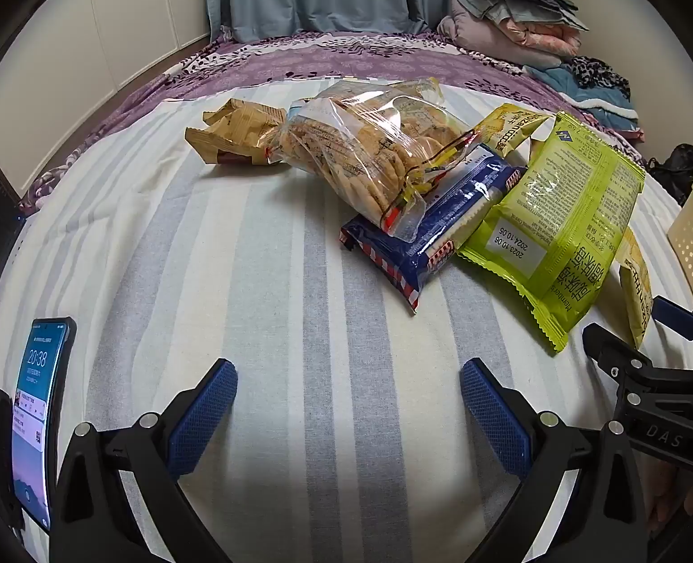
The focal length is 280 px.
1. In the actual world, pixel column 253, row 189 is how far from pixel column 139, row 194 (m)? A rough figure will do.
0.11
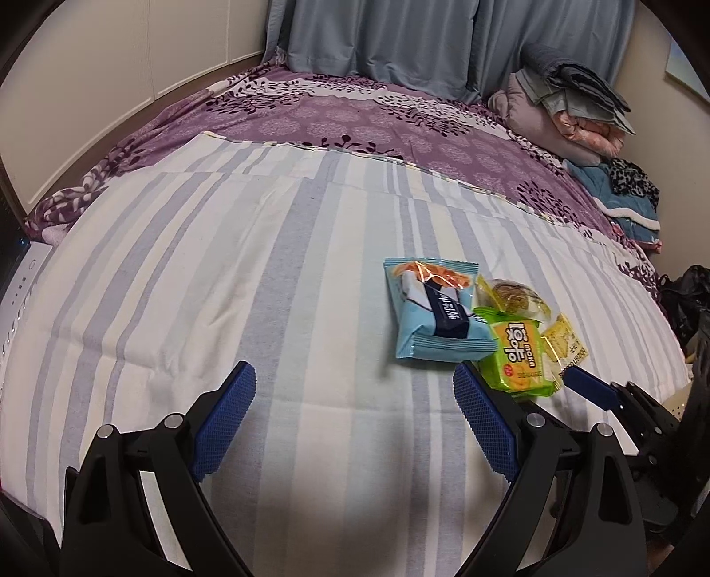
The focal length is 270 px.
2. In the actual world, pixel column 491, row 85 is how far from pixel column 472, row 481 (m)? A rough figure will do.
1.58
